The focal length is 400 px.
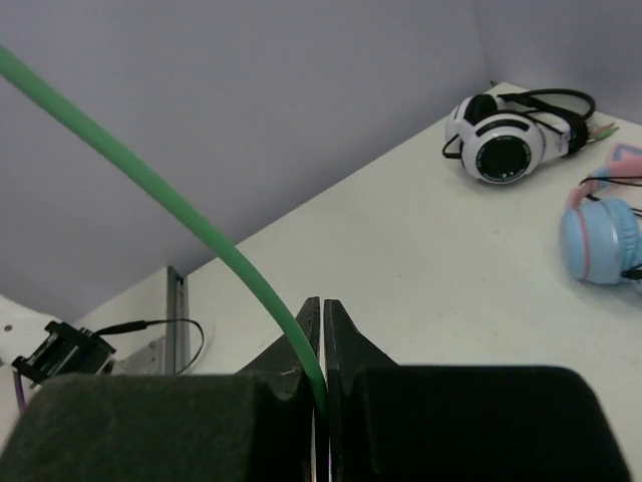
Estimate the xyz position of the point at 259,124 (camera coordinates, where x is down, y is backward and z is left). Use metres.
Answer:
(-0.208, -0.685, 0.116)

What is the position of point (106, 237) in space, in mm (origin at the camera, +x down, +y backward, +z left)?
(-12, -715, 400)

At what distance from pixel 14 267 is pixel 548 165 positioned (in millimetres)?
885

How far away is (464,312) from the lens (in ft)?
1.43

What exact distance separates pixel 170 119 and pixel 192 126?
0.115ft

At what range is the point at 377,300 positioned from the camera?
0.50 metres

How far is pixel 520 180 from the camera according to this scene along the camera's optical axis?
1.762ft

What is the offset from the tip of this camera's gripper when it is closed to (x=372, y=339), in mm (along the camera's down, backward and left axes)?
(90, -316, -57)

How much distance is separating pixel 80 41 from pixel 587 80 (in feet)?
2.36

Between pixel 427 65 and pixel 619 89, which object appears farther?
pixel 427 65

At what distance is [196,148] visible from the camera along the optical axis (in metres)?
0.68

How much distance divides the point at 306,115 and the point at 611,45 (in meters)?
0.45

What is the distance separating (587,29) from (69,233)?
2.811 feet

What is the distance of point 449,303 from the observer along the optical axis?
1.485 feet

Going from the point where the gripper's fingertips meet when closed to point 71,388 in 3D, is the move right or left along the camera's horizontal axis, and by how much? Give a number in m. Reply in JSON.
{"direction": "left", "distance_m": 0.020}

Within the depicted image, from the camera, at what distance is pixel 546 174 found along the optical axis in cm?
52.4

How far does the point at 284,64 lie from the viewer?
2.121 ft

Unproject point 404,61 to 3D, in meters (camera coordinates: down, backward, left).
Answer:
(-0.325, -0.702, -0.141)

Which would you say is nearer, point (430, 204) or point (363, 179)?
point (430, 204)

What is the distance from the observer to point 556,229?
0.46m

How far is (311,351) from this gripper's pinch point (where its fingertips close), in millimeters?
59

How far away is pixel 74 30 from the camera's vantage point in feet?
1.78

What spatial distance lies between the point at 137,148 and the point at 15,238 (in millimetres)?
267

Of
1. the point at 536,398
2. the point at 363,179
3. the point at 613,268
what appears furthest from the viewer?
the point at 363,179

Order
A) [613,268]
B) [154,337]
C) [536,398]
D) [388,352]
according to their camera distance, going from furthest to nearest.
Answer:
[154,337]
[388,352]
[613,268]
[536,398]

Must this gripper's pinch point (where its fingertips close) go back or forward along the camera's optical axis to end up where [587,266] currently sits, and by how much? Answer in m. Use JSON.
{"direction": "forward", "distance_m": 0.211}

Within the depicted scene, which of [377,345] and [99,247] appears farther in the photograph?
[99,247]
